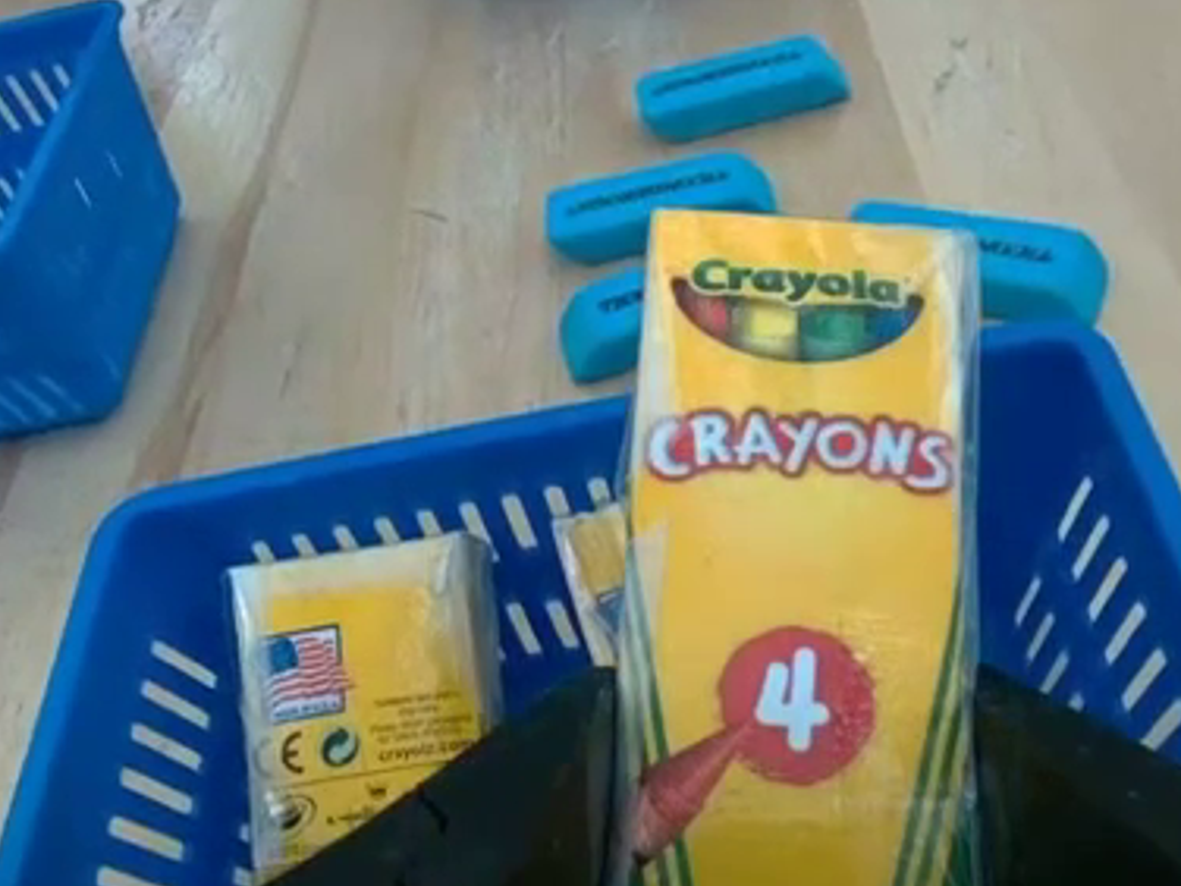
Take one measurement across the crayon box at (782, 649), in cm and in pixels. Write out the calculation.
Actual span ≈ 3.3 cm
Opposite edges: (623, 648), (969, 652)
Span in pixels = √((969 - 623)² + (652 - 648)²) = 346 px
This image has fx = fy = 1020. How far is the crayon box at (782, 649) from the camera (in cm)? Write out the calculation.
Distance = focal length · actual span / span in pixels = 1020 · 3.3 / 346 = 9.7 cm
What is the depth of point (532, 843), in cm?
7.0
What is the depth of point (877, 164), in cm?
26.3
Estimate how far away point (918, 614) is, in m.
0.10
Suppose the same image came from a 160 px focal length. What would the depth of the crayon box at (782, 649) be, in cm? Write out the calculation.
Distance = focal length · actual span / span in pixels = 160 · 3.3 / 346 = 1.5 cm
